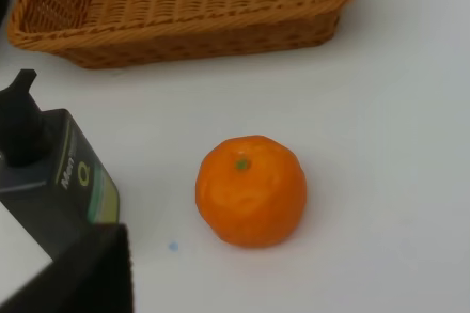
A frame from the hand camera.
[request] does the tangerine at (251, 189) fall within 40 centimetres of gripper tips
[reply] yes
